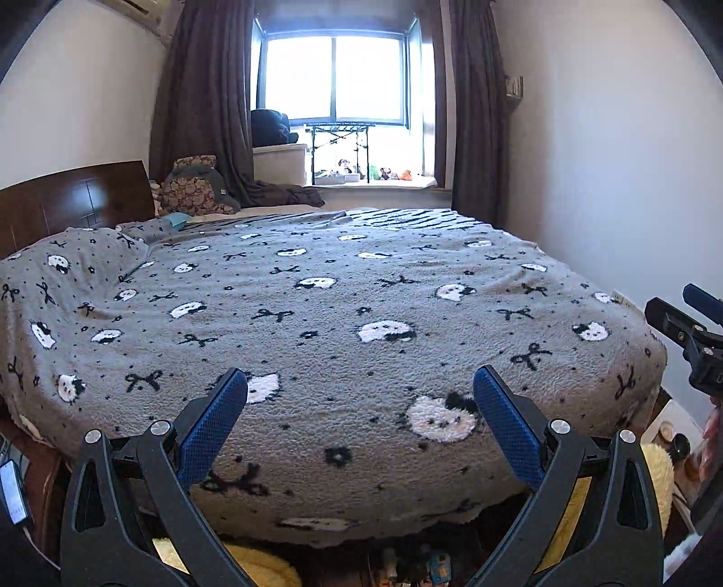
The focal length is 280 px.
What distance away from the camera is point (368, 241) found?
914 millimetres

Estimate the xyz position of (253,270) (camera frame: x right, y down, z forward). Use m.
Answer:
(-0.296, -0.055, 0.715)

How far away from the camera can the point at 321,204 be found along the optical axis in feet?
5.839

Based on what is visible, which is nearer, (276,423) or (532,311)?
(276,423)

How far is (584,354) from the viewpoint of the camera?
355mm

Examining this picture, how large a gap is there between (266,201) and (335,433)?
1679 millimetres

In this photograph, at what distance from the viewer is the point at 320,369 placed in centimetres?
37.3

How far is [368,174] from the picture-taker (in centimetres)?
239.9

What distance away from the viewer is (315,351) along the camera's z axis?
1.338ft

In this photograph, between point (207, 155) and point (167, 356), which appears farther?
point (207, 155)

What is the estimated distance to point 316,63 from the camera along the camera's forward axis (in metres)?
1.950

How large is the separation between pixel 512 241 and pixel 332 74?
2.293 metres

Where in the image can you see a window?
(335,76)

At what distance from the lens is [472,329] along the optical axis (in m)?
0.453

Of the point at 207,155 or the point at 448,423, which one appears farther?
the point at 207,155

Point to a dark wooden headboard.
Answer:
(72, 197)

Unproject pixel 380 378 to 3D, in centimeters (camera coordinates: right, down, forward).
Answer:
(2.4, 11.6, 35.8)

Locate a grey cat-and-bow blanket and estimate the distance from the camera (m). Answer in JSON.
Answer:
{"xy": [344, 316], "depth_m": 0.508}

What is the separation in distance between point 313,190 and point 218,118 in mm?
851

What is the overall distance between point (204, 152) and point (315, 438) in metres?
1.935
